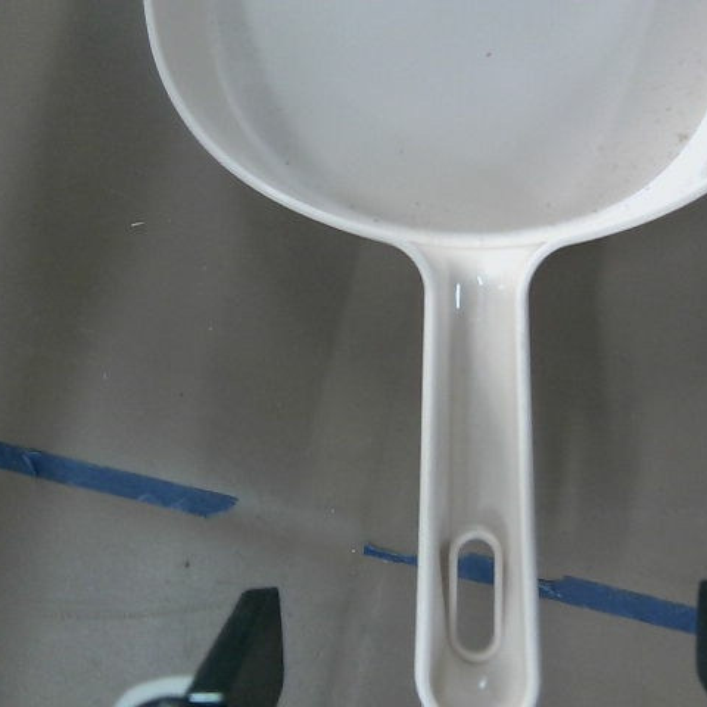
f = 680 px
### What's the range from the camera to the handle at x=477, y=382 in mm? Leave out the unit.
177

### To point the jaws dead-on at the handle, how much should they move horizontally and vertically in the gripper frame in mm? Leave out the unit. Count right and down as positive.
0, -49

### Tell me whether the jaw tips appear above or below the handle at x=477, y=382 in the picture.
below

